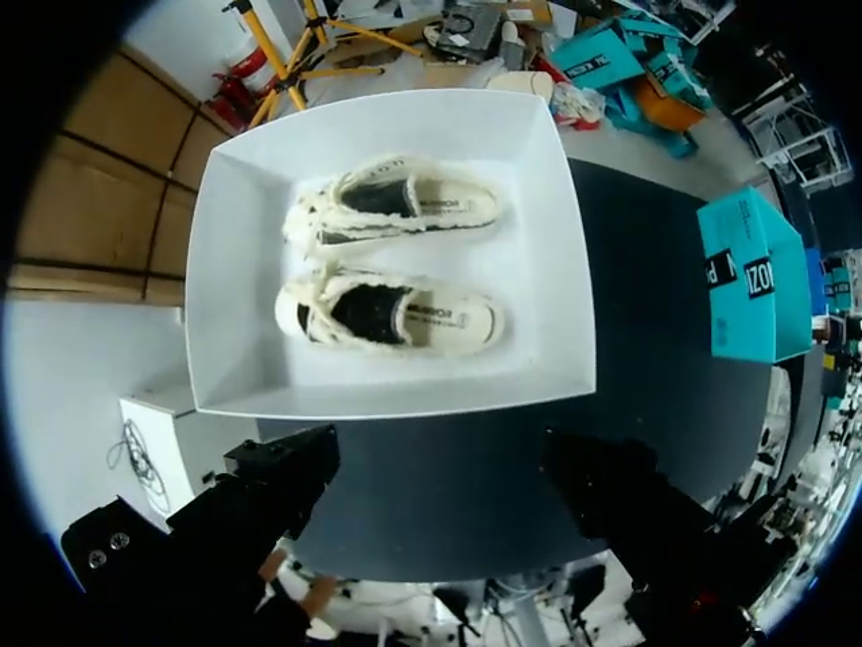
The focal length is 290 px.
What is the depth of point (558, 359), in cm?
27.8
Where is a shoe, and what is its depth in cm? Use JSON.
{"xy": [352, 309], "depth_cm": 28.4}
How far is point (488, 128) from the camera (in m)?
0.261
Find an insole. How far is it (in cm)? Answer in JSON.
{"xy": [445, 322], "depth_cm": 31.5}
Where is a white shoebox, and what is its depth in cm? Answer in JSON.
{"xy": [528, 263], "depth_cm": 34.0}
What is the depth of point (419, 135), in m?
0.272
